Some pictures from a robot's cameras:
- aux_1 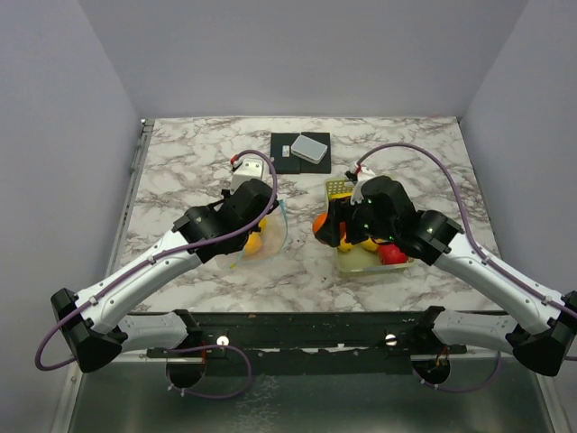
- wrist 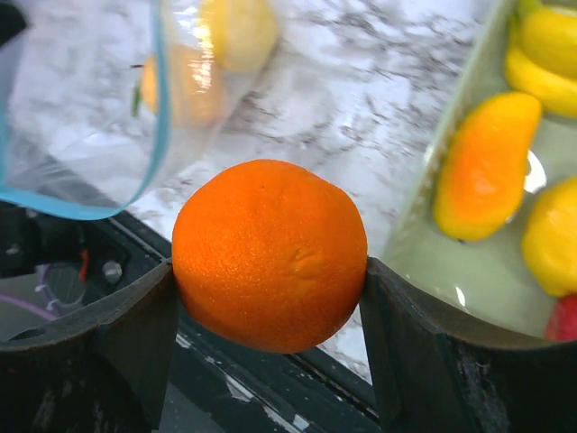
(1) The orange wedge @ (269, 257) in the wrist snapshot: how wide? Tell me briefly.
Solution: Looks like 6.9 centimeters.
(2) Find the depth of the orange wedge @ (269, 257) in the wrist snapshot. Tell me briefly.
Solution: Close to 10.8 centimeters.
